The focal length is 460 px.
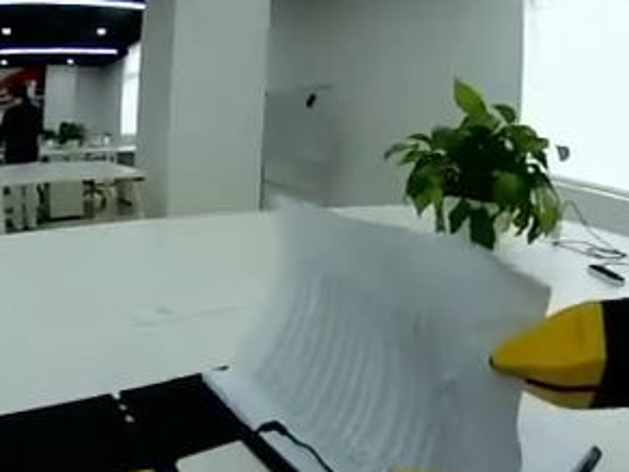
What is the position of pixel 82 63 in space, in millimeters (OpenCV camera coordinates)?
(-3461, -2715, 5946)

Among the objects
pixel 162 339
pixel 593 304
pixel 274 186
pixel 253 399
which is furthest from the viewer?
pixel 274 186

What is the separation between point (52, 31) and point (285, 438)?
7081mm

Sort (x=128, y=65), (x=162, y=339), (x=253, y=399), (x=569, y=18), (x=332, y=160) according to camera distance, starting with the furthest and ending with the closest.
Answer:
(x=128, y=65)
(x=332, y=160)
(x=569, y=18)
(x=162, y=339)
(x=253, y=399)

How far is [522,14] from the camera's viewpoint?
7.603 ft

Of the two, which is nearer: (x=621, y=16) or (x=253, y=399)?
(x=253, y=399)

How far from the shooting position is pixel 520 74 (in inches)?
94.35

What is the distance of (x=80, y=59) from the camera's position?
19.338 feet

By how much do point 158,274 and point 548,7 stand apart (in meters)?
2.671

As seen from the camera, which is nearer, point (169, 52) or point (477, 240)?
point (477, 240)

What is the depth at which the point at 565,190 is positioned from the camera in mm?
2252

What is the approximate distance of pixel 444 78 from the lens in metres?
2.792

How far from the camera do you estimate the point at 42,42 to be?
17.699ft

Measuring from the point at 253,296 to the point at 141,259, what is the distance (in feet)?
0.862

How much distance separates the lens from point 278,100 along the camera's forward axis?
3.770 metres

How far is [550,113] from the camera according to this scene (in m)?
2.316

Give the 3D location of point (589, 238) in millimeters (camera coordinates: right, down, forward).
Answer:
(1013, -10, 1452)

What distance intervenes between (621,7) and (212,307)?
264.8cm

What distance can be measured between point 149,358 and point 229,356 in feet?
0.275

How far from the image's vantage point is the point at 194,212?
297.4 cm

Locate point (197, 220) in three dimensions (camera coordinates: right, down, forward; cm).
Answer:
(-29.9, -4.1, 113.4)

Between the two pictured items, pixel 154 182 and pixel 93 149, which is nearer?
pixel 154 182

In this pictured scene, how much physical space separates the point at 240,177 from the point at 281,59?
5.026ft
